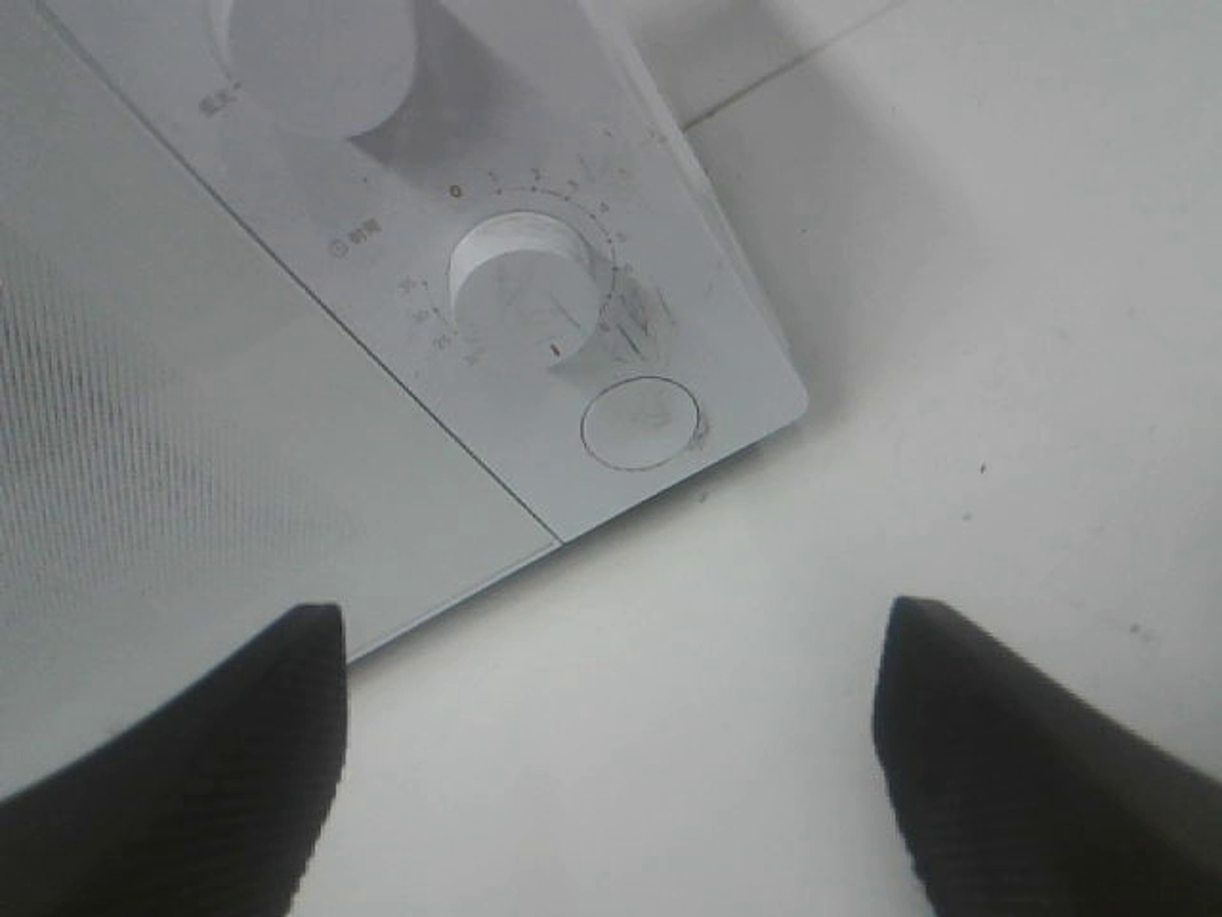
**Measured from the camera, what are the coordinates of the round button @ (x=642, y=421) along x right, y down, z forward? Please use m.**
(0.009, 0.000, 0.282)

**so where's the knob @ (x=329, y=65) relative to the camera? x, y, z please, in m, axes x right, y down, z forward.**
(-0.056, -0.071, 0.192)

